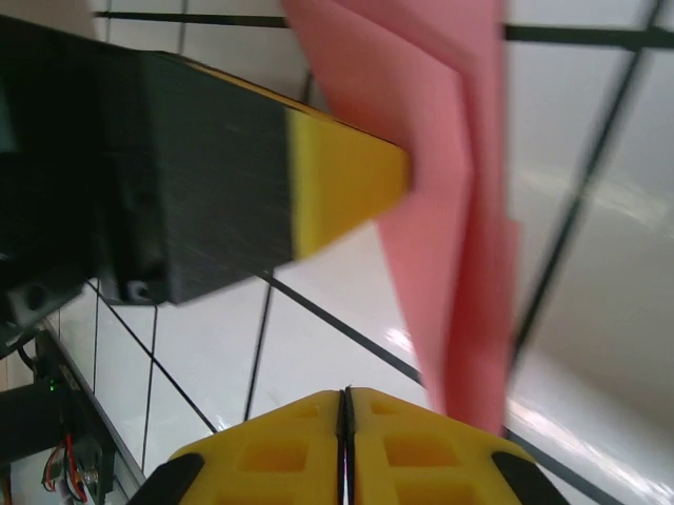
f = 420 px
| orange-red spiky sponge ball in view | False |
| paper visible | True |
